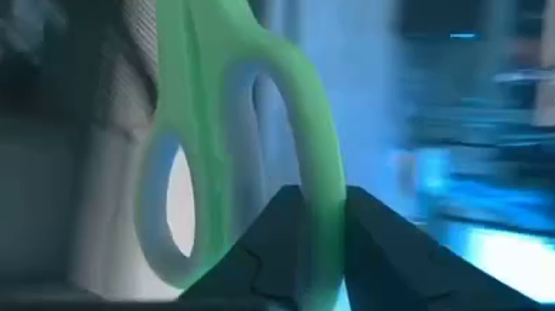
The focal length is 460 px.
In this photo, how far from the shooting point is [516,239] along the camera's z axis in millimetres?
2754

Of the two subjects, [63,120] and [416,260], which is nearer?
[416,260]

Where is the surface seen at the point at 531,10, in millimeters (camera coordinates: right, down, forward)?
(1457, -834, 2606)

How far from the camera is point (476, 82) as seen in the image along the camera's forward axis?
9.091 ft

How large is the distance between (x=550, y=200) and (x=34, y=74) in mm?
2945

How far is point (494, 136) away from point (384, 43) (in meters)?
0.897

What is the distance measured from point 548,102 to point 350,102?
1.195 m

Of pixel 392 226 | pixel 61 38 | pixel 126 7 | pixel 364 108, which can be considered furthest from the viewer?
pixel 364 108

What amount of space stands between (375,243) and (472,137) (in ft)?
9.859

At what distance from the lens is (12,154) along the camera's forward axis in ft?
0.846

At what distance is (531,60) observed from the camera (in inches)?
102.67

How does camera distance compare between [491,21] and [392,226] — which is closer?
[392,226]

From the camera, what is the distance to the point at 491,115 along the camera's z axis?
276.1cm

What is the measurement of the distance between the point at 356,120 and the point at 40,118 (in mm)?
2242

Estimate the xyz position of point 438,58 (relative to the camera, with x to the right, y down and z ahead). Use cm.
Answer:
(100.7, -61.1, 286.7)

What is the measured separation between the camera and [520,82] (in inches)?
104.77

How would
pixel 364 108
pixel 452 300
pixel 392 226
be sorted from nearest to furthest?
1. pixel 452 300
2. pixel 392 226
3. pixel 364 108

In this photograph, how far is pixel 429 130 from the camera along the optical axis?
9.701 ft

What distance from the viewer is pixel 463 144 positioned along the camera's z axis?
2873 mm

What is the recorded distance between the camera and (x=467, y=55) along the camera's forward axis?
2767 mm

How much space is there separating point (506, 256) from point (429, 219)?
48.5 cm

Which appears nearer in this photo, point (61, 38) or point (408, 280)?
point (408, 280)

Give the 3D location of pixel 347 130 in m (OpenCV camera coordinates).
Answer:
(0.355, -0.128, 2.340)
